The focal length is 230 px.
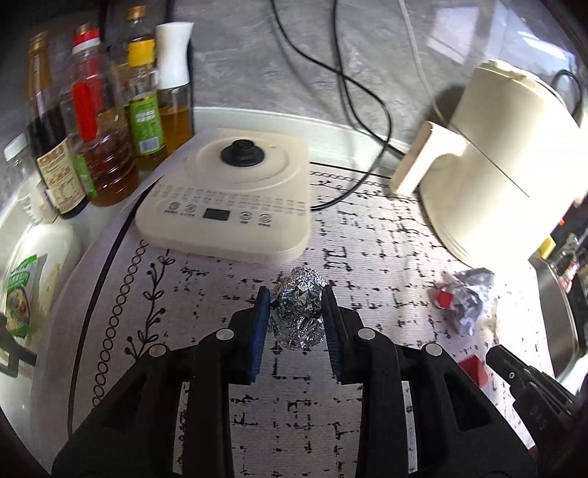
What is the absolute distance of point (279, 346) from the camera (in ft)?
0.52

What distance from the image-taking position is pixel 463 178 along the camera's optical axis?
0.695 ft

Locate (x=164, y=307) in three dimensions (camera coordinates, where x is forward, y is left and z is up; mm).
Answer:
(158, 106, -60)

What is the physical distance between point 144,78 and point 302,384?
1.213ft

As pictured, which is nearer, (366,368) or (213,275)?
(366,368)

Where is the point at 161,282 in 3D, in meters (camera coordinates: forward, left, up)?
(0.172, 0.117, -0.042)

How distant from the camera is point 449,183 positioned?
0.24 metres

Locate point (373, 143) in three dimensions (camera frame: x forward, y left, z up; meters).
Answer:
(0.349, -0.136, 0.158)

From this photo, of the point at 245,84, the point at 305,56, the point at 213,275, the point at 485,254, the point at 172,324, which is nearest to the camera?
the point at 172,324

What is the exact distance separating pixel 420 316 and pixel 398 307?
0.03 metres

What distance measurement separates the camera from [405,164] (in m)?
0.26

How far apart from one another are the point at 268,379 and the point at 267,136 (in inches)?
12.16

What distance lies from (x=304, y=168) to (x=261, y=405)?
25.0cm

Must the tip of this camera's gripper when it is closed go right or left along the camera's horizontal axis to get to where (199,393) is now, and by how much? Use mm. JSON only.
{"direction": "left", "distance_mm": 26}

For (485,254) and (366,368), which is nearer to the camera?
(366,368)

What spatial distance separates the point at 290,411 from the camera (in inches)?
4.88

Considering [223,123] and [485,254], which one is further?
[223,123]

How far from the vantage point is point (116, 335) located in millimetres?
129

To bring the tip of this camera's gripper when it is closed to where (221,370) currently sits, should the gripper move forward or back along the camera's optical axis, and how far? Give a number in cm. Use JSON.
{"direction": "back", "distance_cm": 7.3}

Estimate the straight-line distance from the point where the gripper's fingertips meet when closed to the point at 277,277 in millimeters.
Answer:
69

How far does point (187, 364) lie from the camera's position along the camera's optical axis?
0.06 metres

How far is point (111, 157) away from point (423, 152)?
36.8 centimetres

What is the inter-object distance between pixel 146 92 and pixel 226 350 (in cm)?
31.1

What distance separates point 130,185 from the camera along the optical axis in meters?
0.23

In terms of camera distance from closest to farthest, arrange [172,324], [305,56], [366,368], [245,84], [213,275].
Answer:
[366,368]
[172,324]
[213,275]
[305,56]
[245,84]

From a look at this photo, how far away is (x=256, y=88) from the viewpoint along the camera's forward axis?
301mm

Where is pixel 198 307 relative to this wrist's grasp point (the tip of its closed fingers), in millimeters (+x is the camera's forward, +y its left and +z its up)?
(35, 77, -23)
